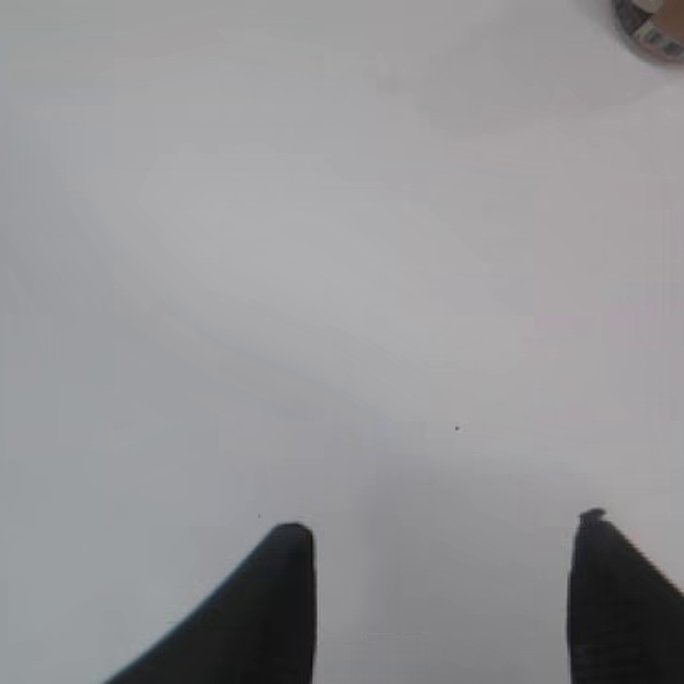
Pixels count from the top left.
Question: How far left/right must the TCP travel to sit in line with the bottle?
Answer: 3.1 in to the right

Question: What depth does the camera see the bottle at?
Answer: 10.8 in

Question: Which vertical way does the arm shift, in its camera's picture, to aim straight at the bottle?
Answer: up

